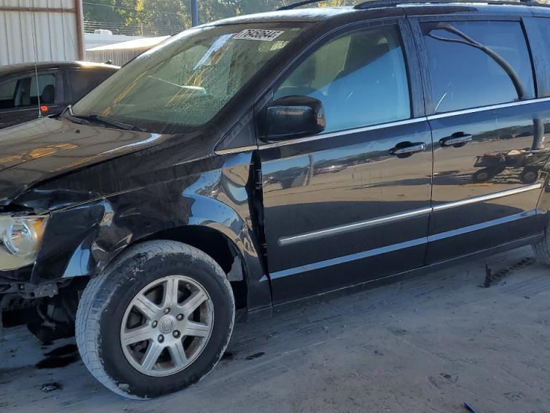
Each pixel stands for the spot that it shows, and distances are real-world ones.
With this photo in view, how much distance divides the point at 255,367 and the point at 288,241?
699 millimetres

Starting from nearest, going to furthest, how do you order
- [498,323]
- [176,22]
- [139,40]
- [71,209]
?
[71,209] < [498,323] < [139,40] < [176,22]

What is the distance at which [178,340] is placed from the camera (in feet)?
10.7

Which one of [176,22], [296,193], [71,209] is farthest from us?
[176,22]

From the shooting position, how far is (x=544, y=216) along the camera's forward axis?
4.74 meters

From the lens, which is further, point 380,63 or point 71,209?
point 380,63

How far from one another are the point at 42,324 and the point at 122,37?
33018 millimetres

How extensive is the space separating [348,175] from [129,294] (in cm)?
129

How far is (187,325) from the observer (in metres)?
3.27

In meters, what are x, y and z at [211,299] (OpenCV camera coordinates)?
(-0.31, 0.45, 3.32)

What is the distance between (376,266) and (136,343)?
1.43 meters

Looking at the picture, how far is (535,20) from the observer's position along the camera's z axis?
4.60 meters

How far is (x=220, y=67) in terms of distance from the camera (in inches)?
147

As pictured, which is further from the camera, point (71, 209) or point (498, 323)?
point (498, 323)

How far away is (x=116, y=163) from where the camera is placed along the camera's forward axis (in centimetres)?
308

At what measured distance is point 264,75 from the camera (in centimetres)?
343

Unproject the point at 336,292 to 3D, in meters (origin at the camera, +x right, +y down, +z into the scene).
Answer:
(0.34, 0.47, 3.77)

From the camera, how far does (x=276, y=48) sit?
3593mm

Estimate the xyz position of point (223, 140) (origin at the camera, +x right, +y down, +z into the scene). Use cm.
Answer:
(-24, -31, 326)

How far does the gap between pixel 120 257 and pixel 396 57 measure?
6.20ft

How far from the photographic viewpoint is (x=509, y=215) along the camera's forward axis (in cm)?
446

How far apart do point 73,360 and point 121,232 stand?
1078 mm

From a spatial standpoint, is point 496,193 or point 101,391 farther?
point 496,193
